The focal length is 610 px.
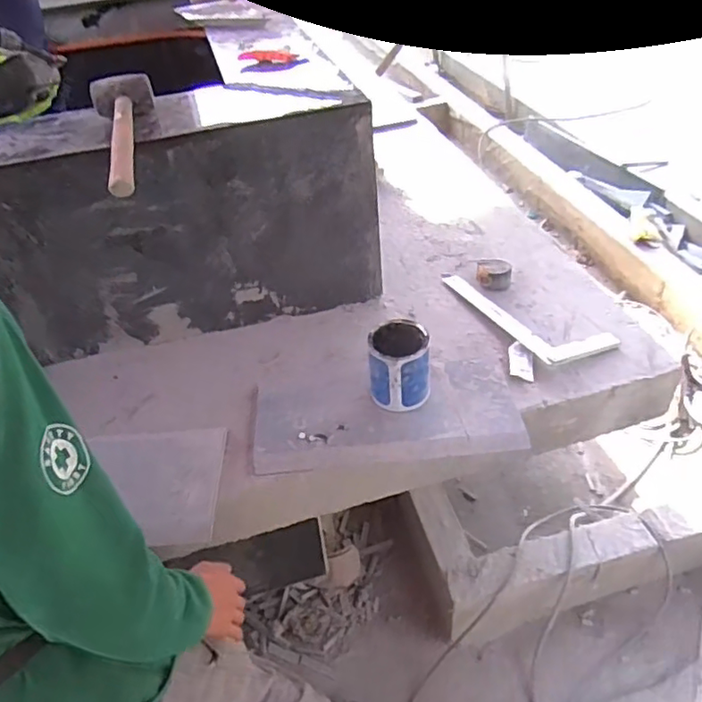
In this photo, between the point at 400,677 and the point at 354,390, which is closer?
the point at 354,390

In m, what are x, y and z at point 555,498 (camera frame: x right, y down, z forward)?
(0.572, 0.414, 1.695)

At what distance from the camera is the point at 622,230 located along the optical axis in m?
2.332

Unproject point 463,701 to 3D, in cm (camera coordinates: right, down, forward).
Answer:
(25.0, 77.5, 133.8)

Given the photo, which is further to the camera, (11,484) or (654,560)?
(654,560)

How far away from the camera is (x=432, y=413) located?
100.0 centimetres

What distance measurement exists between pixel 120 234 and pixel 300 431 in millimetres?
480

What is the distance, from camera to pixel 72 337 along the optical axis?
1155 millimetres

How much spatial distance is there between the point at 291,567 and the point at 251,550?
119 mm

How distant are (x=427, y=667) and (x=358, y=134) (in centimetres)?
117.2

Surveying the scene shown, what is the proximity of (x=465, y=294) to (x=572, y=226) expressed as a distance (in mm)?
1596

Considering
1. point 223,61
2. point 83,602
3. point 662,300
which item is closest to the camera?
point 83,602

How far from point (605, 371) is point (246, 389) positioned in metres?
0.655

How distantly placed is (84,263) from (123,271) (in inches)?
2.66

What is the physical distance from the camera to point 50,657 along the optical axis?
1.853ft

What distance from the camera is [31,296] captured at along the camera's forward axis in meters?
1.079

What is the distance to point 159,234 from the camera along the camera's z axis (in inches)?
43.02

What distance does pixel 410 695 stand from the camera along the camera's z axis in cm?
136.3

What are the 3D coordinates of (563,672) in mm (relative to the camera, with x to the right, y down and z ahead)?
(474, 720, 1353)

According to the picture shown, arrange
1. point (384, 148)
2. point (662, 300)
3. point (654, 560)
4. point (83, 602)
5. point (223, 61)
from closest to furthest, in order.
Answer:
point (83, 602) < point (223, 61) < point (654, 560) < point (384, 148) < point (662, 300)

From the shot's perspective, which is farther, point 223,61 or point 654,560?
point 654,560

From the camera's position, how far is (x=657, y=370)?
1.069 m

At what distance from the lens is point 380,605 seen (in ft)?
4.940
